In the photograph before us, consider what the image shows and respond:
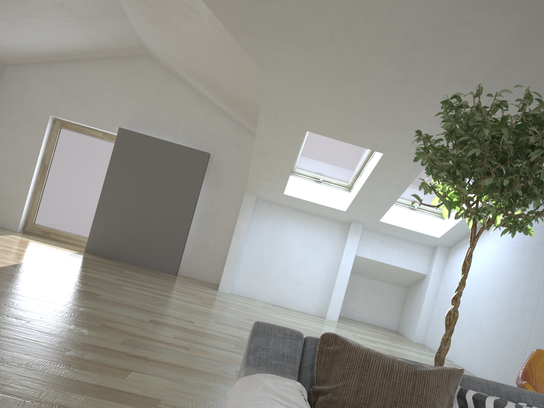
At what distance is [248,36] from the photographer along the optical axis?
526 centimetres

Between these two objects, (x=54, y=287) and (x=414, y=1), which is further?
(x=54, y=287)

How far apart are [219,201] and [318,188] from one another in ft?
6.85

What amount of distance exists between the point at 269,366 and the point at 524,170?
1.44 m

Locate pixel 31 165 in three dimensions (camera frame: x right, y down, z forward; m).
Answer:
(-4.24, -0.67, 9.22)

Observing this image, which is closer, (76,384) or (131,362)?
(76,384)

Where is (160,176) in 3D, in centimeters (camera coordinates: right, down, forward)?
(-195, -47, 897)

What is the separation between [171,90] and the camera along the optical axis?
30.9 ft

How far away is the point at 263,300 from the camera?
27.4 feet

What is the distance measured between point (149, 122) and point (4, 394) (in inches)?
294

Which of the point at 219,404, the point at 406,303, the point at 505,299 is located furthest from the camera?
the point at 406,303

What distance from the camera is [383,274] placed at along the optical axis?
29.4ft

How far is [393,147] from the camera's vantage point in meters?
6.27

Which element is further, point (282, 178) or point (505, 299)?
point (282, 178)

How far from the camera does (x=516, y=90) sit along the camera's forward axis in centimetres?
495

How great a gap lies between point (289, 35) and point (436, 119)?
1896mm

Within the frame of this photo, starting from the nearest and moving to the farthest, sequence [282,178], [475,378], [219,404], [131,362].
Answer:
[475,378]
[219,404]
[131,362]
[282,178]

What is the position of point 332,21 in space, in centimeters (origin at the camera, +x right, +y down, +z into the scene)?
(57, -171, 480)

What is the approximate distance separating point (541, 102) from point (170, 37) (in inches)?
232

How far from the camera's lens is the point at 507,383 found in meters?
5.58

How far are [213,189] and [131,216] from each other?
1510 mm

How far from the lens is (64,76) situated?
935cm

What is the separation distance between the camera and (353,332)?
7453 mm
